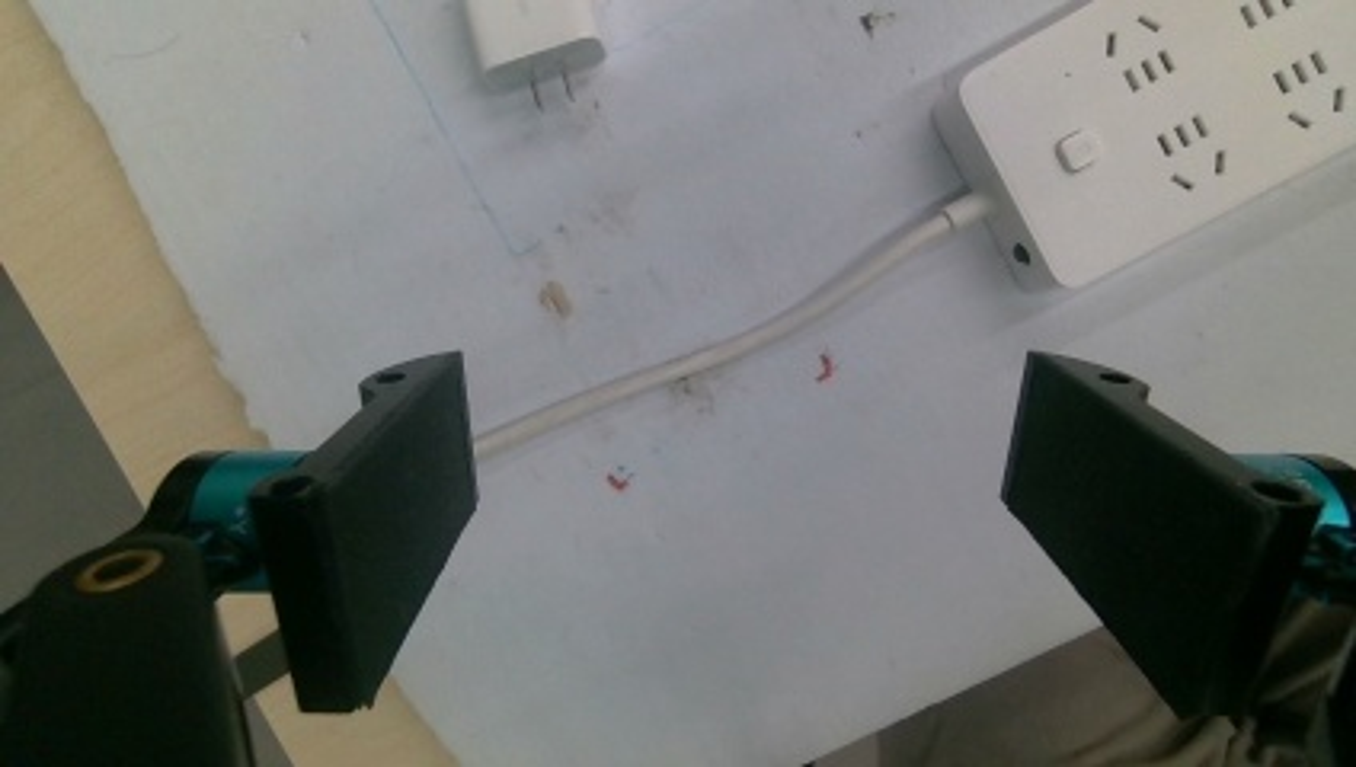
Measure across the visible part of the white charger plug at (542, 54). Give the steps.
True span: about 4.7 cm
Endpoints: (478, 54), (602, 54)
Span in the image = 602 - 478 = 124 px
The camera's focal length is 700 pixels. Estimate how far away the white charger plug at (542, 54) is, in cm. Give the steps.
Distance = focal length * true span / span in the image = 700 * 4.7 / 124 = 26.5 cm
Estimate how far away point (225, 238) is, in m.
0.292
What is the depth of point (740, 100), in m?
0.275
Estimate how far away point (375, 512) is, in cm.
7.7
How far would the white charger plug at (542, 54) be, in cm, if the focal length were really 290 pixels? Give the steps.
Distance = focal length * true span / span in the image = 290 * 4.7 / 124 = 11.0 cm
